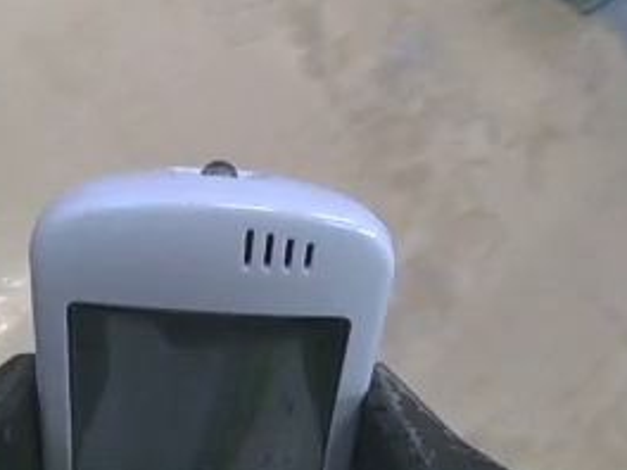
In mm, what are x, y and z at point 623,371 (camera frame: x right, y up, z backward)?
(195, -86, -598)

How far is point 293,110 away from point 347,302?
407 millimetres

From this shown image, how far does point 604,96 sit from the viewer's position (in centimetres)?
70.4

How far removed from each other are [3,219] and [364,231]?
1.032 ft

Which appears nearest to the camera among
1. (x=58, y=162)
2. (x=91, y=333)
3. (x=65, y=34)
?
(x=91, y=333)

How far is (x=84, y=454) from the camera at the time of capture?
0.424ft

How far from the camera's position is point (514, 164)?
61.3cm

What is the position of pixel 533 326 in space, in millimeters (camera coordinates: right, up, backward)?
(131, -55, -566)

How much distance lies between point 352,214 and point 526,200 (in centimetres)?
50.6

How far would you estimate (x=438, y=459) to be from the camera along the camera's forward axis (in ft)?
0.33

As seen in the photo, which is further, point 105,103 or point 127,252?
point 105,103

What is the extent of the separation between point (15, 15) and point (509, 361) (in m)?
0.33

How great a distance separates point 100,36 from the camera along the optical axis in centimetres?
46.3

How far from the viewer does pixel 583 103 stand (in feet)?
2.25

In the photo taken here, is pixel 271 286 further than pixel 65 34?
No

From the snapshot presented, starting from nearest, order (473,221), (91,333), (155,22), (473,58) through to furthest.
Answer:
(91,333)
(155,22)
(473,221)
(473,58)

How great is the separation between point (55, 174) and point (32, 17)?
0.275 ft

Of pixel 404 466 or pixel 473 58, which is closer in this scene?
pixel 404 466

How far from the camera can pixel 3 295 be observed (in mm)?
385

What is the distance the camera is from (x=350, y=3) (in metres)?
0.58

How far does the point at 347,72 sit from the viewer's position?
21.85 inches

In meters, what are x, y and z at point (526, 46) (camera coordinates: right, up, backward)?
(0.151, 0.135, -0.671)

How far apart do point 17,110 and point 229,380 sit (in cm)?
33.0
